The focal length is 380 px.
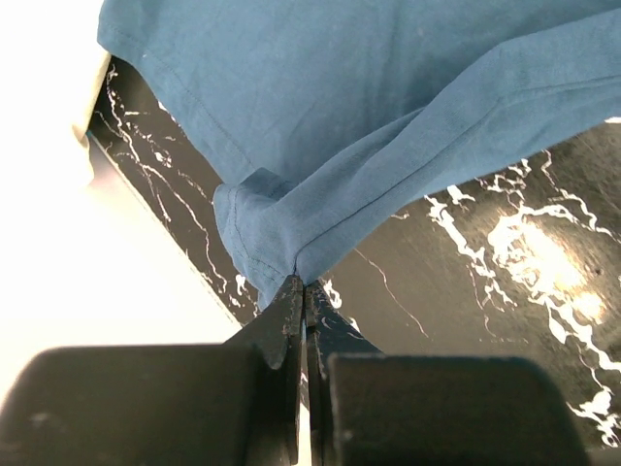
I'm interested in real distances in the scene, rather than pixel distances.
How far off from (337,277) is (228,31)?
19.1 cm

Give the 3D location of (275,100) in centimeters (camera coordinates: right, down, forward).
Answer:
(-2.5, -9.4, 26.0)

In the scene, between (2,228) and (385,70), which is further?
(2,228)

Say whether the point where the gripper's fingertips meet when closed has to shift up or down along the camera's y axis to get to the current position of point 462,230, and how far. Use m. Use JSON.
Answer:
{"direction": "up", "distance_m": 0.023}

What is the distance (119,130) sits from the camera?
0.346m

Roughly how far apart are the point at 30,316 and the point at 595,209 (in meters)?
0.411

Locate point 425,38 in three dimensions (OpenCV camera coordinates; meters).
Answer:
(0.062, -0.108, 0.204)

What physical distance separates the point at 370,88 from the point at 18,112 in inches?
12.44

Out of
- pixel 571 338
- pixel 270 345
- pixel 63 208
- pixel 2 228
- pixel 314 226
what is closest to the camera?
pixel 270 345

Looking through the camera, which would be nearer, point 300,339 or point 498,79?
point 300,339

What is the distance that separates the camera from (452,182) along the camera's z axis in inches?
8.59

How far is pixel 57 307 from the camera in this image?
0.330m

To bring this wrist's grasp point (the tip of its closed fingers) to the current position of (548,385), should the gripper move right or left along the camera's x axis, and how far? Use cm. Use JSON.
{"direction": "right", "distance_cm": 2.2}

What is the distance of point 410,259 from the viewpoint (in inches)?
10.02

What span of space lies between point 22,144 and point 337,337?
16.04 inches

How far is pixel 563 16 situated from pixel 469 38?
0.041 meters

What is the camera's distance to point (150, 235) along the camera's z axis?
14.91 inches

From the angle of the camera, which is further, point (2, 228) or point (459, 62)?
point (2, 228)

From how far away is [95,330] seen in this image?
34.0 cm

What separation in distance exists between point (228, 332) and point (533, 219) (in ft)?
0.936

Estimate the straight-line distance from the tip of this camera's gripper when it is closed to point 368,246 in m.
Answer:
0.125

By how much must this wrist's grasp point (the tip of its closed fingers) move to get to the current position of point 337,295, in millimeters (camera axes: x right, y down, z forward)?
(21, 26, 145)

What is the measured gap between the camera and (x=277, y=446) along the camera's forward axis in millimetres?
60

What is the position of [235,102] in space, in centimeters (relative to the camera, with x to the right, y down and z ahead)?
(-5.6, -9.8, 27.6)

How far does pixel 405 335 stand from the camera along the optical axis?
0.277m

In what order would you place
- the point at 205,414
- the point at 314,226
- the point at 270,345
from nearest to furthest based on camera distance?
the point at 205,414, the point at 270,345, the point at 314,226

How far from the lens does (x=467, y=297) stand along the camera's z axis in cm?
24.5
